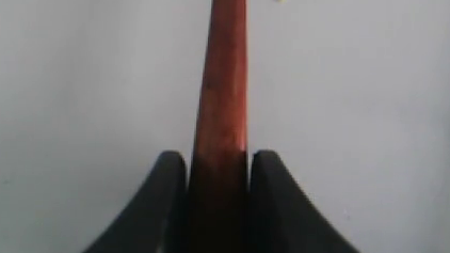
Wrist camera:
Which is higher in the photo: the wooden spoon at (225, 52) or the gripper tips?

the wooden spoon at (225, 52)

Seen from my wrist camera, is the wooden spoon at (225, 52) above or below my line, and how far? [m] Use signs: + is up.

+0.031

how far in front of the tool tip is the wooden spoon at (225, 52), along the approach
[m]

0.006

